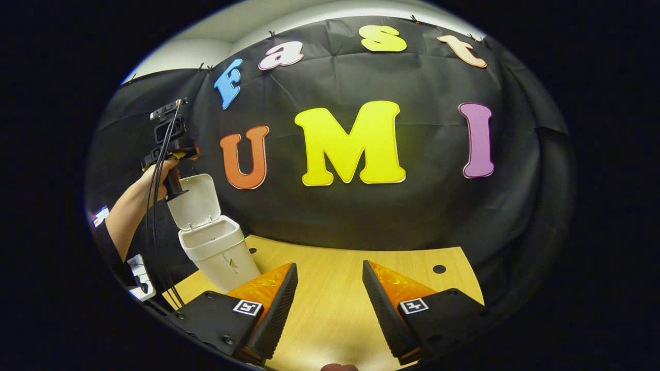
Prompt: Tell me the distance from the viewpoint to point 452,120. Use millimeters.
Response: ~392 millimeters.

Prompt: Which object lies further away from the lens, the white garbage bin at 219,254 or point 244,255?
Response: Point 244,255.

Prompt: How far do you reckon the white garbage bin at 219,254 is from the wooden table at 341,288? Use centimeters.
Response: ~41.7 centimeters.

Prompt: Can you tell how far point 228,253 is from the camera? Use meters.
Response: ~0.392 meters.

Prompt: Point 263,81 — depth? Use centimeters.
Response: ~55.7 centimeters.

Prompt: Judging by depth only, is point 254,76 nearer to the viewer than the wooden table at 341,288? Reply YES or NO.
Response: NO.

